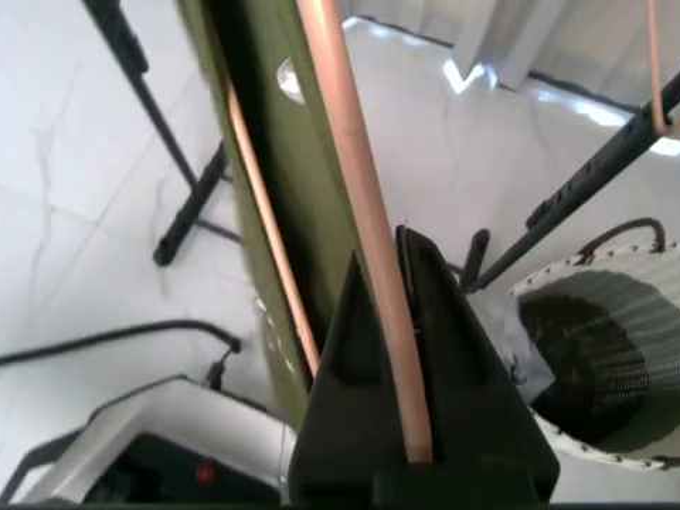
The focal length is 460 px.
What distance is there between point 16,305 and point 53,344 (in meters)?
0.14

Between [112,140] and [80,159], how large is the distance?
95 millimetres

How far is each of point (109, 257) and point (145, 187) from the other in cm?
20.1

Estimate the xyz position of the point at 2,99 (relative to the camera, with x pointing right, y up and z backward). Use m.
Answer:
(-0.926, 0.426, -1.268)

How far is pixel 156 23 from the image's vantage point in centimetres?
138.3

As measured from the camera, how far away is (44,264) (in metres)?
1.12

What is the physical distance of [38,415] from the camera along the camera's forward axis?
100.2 centimetres

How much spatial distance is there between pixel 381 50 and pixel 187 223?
77.7 cm

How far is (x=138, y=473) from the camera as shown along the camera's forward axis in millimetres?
755

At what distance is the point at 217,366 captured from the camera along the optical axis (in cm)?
105.0

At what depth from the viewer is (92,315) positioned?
1086 millimetres

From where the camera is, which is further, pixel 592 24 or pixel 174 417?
pixel 592 24

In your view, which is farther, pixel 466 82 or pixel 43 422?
pixel 466 82

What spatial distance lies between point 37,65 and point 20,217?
475 mm

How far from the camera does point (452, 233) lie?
3.936 ft

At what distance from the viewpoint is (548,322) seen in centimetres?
107.3

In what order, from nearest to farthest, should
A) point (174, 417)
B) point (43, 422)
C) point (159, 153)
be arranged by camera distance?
point (174, 417)
point (43, 422)
point (159, 153)

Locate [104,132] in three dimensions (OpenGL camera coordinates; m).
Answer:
(-0.639, 0.332, -1.252)

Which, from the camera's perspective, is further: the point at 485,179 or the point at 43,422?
the point at 485,179

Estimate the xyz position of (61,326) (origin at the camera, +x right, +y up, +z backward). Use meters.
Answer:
(-0.645, -0.166, -1.072)

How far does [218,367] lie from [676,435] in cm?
87.7

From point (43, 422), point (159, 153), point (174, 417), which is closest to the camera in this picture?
point (174, 417)

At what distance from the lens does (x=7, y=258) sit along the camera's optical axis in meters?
1.12
